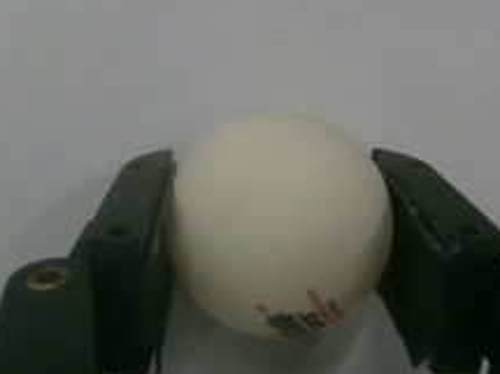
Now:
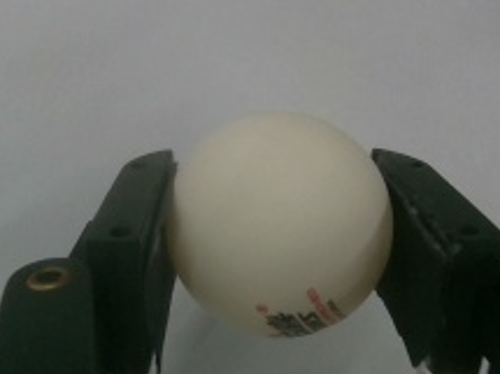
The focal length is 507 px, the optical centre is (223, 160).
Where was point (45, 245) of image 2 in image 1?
out of view
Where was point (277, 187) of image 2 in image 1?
moved
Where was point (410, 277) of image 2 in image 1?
on the gripper
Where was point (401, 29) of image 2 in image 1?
[449, 48]
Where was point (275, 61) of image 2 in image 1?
[276, 98]
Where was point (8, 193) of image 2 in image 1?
out of view
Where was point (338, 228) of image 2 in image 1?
moved
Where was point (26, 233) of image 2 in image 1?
out of view
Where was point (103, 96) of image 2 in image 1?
[30, 155]
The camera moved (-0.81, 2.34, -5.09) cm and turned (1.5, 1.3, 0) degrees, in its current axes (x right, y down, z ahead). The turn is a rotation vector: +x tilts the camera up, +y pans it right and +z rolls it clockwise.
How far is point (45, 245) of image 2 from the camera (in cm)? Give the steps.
Match in image 1: out of view, so can't triangulate
Depth by eye: about 14.0 cm
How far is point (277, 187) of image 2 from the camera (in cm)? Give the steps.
Match in image 1: it moved, so can't triangulate
Depth by eye: about 6.9 cm
